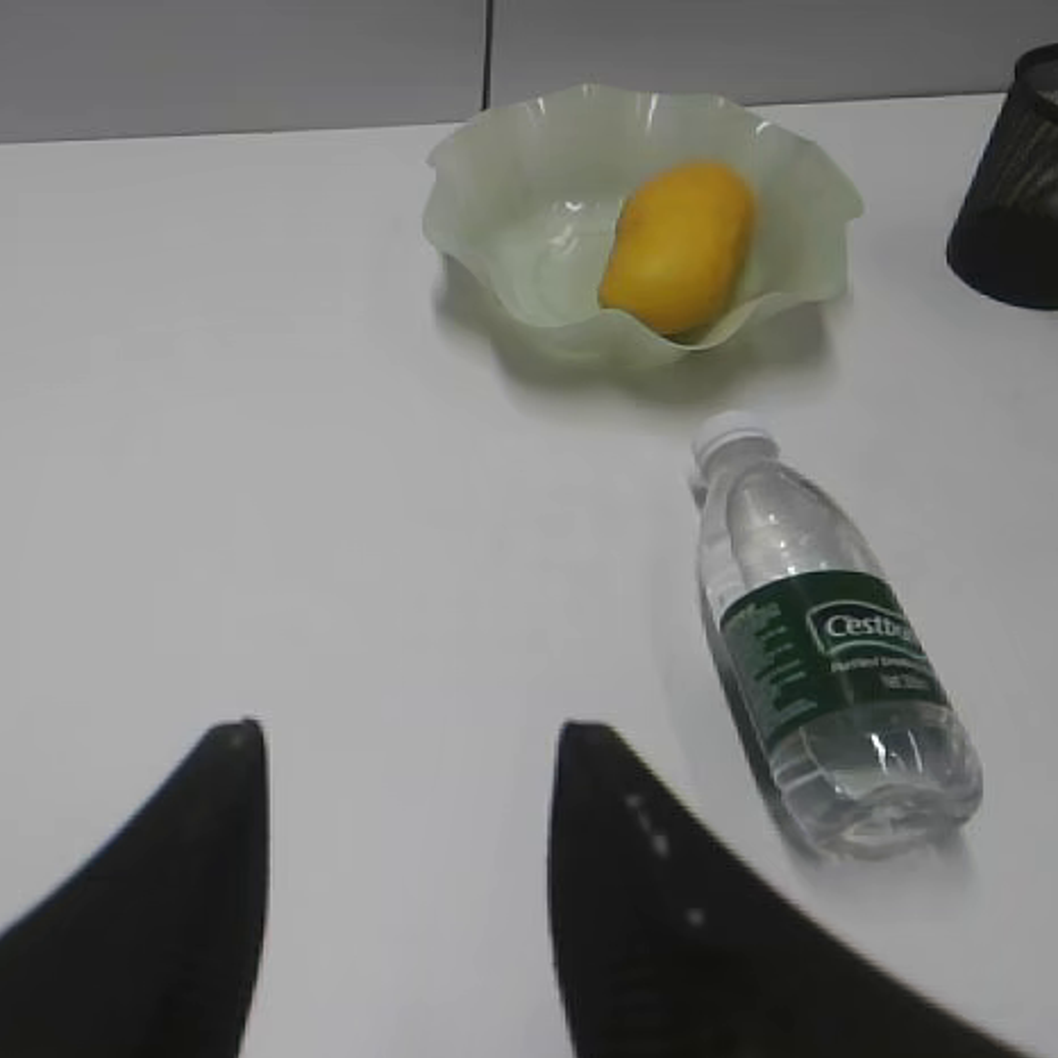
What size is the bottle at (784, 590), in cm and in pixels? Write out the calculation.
True size ≈ 17.3 cm
Endpoints: (703, 427), (911, 844)
Size in the image = sqrt((911 - 703)^2 + (844 - 427)^2) = 466 px
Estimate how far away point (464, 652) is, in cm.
42.1
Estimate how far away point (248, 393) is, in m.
0.53
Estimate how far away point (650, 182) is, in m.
0.56
